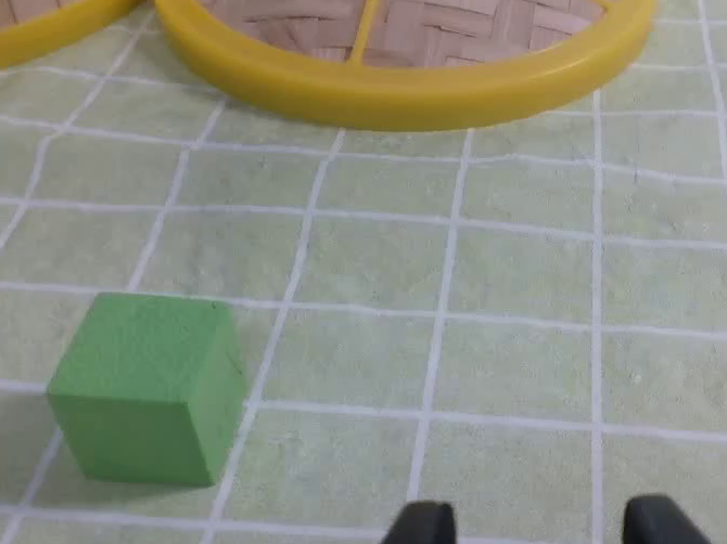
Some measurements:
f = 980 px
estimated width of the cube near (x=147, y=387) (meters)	0.051
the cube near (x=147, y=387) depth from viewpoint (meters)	0.233
